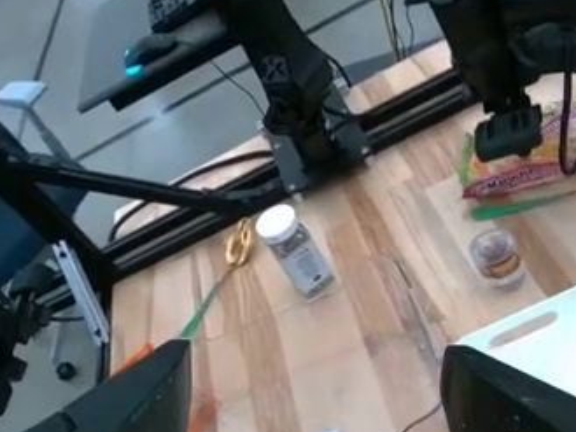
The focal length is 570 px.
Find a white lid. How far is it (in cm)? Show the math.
Location: (275, 224)
Edge pixels: (255, 227), (297, 220)
Span in pixels = √((297 - 255)² + (227 - 220)²) = 43 px
Actual span ≈ 4.6 cm
Depth = focal length × actual span / span in pixels = 570 × 4.6 / 43 = 61.0 cm
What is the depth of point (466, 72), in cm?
52.1
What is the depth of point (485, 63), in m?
0.499
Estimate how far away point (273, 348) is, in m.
0.638
